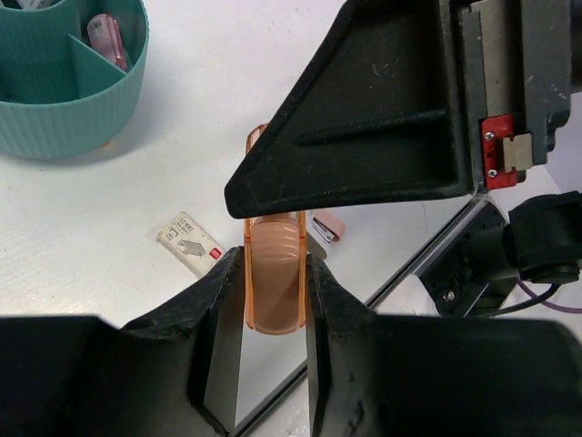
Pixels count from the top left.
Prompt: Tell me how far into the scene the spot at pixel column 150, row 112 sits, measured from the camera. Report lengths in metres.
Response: About 0.334 metres from the camera.

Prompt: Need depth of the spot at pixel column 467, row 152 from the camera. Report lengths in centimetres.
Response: Somewhere near 10.0 centimetres.

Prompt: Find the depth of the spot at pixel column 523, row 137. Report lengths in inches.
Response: Maybe 3.6 inches.

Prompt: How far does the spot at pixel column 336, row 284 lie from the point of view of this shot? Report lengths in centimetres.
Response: Roughly 10.7 centimetres from the viewpoint.

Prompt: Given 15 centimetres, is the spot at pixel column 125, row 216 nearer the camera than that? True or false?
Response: False

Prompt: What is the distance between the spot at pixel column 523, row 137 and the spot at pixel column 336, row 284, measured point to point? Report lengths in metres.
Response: About 0.064 metres apart.

